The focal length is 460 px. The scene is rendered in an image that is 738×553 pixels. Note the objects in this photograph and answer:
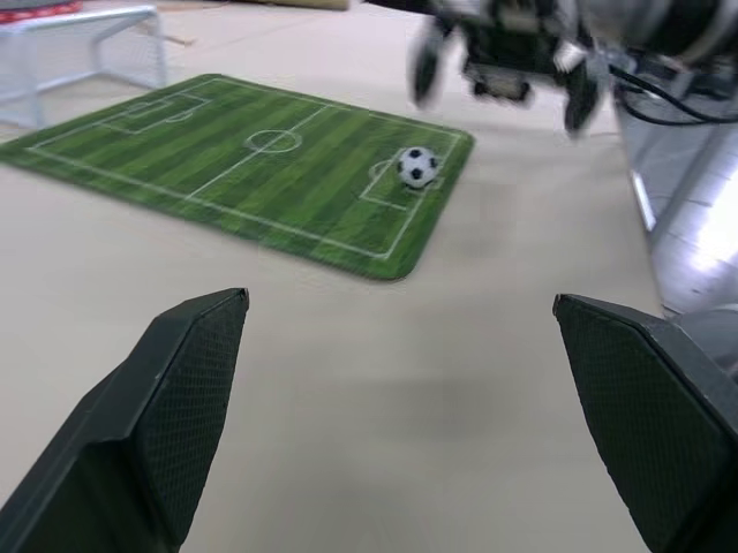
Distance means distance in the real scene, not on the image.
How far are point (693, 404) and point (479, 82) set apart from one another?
281mm

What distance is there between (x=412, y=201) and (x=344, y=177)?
0.042m

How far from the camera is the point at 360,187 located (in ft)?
0.820

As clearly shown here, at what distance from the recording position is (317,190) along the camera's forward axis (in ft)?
0.796

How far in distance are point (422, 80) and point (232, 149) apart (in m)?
0.125

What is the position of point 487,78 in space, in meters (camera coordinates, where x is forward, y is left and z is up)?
(0.288, -0.076, 0.127)

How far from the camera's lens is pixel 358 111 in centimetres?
34.8

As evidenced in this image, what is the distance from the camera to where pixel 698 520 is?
0.061 meters

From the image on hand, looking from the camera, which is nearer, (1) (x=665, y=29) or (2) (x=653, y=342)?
(2) (x=653, y=342)

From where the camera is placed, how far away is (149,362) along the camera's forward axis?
0.215 feet

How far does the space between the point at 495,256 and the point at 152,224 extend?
0.160 meters

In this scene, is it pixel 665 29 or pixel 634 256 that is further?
pixel 665 29

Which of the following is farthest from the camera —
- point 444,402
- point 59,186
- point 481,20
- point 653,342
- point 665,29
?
point 665,29

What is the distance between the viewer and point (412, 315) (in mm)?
178

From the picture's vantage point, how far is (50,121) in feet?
0.899

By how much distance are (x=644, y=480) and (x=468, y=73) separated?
27.6cm

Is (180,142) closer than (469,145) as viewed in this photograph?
Yes

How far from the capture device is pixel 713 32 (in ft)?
0.998

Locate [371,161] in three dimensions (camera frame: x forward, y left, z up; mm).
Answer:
(277, -2, 71)

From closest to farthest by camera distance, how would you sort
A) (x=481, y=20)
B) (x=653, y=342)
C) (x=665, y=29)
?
(x=653, y=342) < (x=481, y=20) < (x=665, y=29)

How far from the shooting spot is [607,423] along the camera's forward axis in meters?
0.080

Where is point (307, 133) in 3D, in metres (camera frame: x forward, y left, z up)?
(0.302, 0.041, 0.096)

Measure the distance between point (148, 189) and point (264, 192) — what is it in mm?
57
